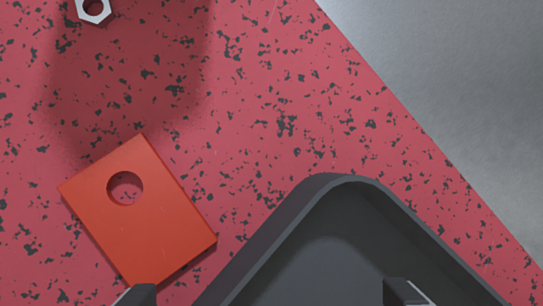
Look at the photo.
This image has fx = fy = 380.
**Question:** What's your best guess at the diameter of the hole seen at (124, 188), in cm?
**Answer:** 2

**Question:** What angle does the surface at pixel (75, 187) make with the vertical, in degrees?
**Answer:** 90

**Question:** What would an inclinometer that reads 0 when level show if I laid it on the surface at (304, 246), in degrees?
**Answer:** 0

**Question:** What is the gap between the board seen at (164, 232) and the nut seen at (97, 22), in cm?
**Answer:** 6

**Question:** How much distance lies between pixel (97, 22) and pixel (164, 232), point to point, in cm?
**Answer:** 11

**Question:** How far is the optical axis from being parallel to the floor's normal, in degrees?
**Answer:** 9

